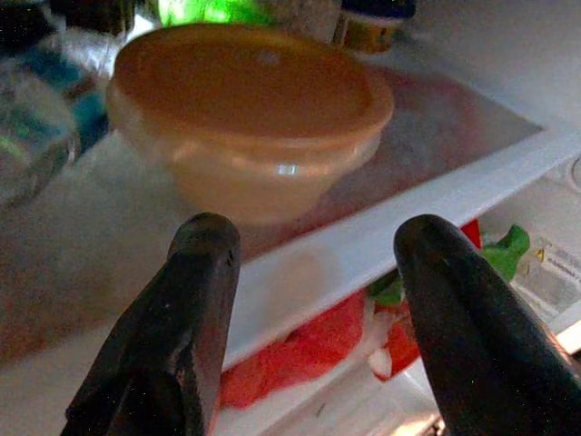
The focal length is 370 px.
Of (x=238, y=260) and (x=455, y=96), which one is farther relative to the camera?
(x=455, y=96)

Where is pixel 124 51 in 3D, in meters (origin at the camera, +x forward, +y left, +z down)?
(0.171, 0.081, -0.079)

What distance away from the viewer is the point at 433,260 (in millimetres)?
82

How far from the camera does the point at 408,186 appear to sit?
0.238 m

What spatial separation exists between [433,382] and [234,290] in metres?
0.052

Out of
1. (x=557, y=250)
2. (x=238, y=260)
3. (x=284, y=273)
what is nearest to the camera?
(x=238, y=260)

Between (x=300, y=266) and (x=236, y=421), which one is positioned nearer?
(x=300, y=266)

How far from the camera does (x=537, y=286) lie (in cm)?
41.1

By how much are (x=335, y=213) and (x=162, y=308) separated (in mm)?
147

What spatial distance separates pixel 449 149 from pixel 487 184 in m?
0.048

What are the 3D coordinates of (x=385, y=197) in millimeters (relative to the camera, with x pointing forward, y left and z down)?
(222, -54, -13)

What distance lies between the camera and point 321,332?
0.293m

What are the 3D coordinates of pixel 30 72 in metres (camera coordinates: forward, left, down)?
(0.169, 0.124, -0.069)

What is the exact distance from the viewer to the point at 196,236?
0.084m

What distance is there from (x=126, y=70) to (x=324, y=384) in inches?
11.55

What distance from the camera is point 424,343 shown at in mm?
87

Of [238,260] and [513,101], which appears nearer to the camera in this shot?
[238,260]

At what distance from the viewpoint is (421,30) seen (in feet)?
1.358

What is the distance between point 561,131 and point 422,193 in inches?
8.03

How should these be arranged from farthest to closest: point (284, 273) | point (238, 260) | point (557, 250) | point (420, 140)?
point (557, 250) → point (420, 140) → point (284, 273) → point (238, 260)

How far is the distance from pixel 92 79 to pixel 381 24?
12.41 inches

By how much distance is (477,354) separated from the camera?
62mm

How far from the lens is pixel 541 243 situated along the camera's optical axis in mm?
391
